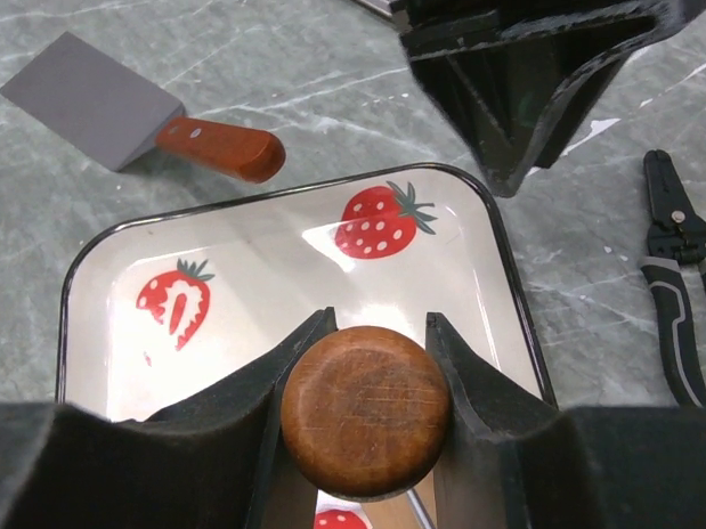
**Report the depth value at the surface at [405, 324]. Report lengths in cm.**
28.8 cm

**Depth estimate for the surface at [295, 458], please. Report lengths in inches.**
3.4 in

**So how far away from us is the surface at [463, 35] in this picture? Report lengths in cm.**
16.5 cm

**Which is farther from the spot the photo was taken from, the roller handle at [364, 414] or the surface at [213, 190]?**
the surface at [213, 190]

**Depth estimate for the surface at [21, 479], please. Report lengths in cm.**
3.6 cm

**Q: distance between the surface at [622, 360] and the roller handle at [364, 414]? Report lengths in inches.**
9.2 in

